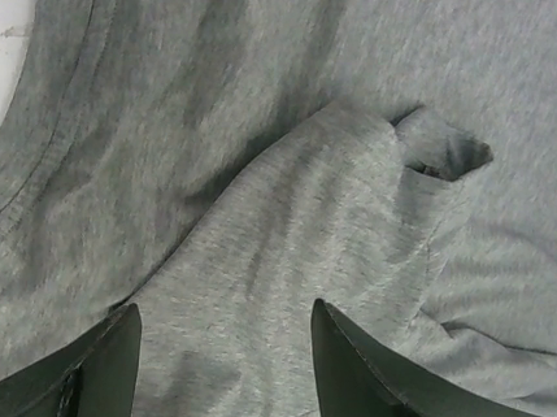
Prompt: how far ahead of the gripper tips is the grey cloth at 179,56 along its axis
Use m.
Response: 0.107 m

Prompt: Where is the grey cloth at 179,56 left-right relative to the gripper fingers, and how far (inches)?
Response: left 0.7 in

